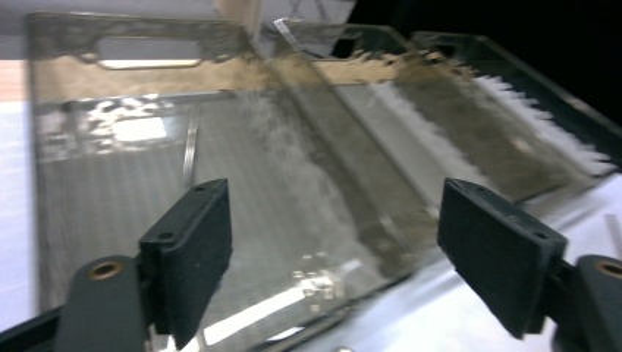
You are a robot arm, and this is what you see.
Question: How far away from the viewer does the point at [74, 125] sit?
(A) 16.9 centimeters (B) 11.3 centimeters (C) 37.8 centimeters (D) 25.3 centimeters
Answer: D

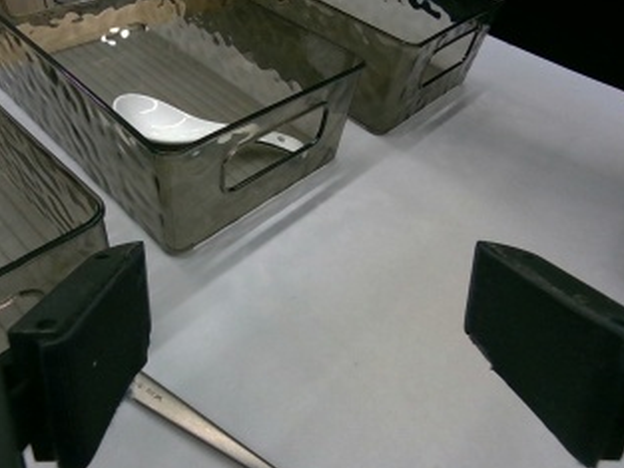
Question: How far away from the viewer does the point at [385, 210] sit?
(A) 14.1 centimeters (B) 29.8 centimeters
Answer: B

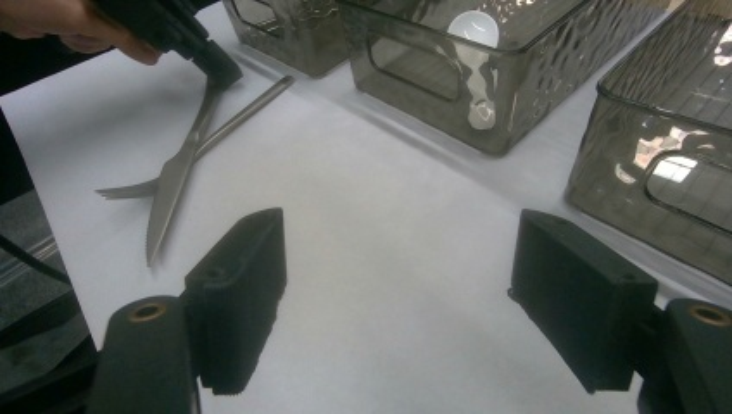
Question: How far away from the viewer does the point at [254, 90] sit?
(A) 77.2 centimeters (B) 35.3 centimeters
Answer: B

